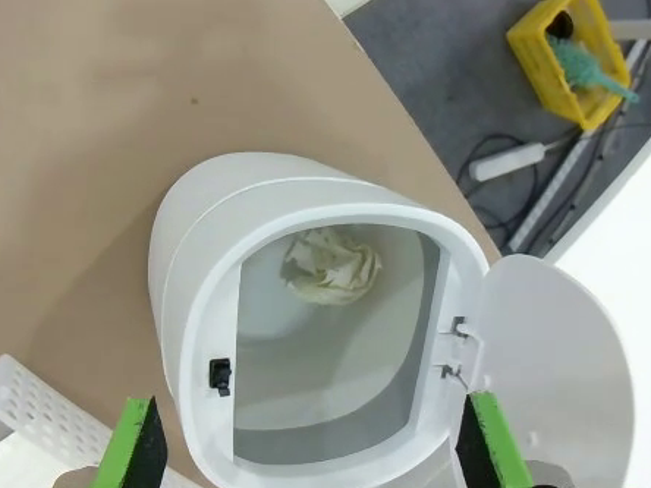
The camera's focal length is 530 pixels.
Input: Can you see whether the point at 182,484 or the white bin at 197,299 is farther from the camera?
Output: the point at 182,484
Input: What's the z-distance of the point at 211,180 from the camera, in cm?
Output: approx. 24 centimetres
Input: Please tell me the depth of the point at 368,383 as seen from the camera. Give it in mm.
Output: approx. 286 millimetres
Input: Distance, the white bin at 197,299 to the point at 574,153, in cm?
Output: approx. 163 centimetres
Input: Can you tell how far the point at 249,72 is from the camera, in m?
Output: approx. 0.29 metres
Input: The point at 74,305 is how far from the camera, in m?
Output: approx. 0.29 metres
